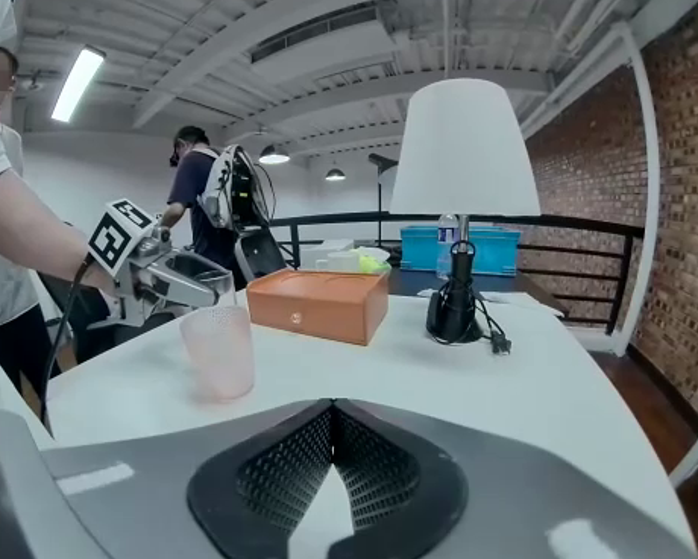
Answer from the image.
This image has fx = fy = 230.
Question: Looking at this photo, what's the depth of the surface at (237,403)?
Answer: 8.9 in

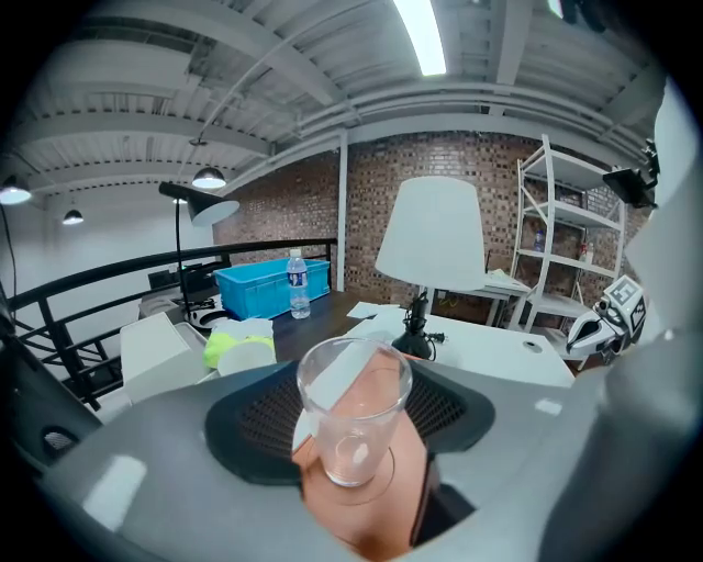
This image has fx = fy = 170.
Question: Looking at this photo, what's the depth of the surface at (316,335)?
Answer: 17.7 in

